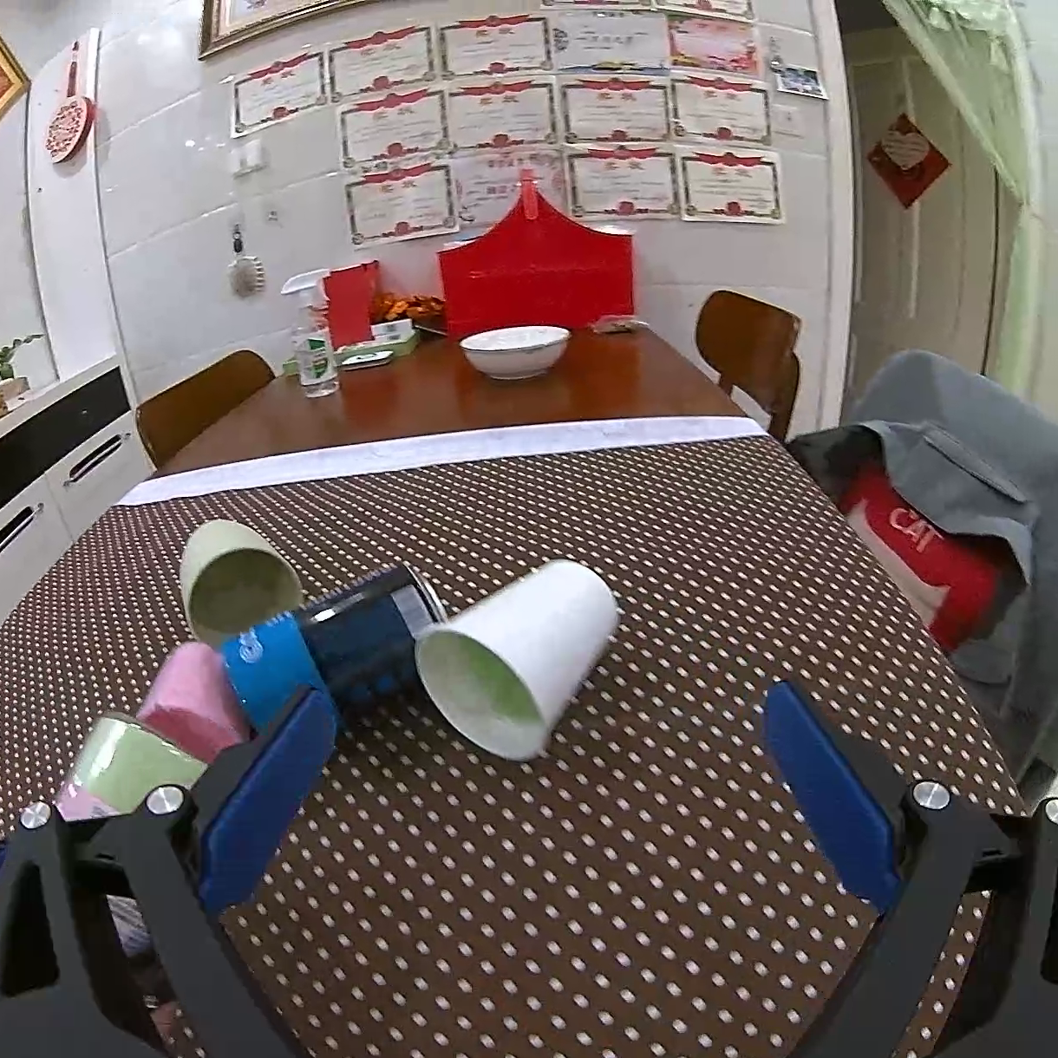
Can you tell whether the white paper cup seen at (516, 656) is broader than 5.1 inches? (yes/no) no
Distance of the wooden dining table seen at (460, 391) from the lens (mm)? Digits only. 743
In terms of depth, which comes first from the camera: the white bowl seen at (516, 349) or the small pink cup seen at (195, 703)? small pink cup
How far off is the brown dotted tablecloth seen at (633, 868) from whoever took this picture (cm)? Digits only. 18.9
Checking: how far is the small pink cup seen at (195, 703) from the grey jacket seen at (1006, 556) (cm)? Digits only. 64.5
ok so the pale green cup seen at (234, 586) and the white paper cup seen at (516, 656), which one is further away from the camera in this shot pale green cup
